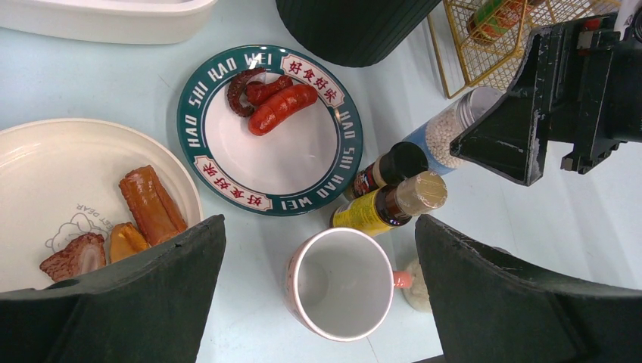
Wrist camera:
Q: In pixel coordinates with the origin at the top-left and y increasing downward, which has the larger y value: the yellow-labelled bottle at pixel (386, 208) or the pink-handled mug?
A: the pink-handled mug
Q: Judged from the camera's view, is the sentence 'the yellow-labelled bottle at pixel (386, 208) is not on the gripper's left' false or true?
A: true
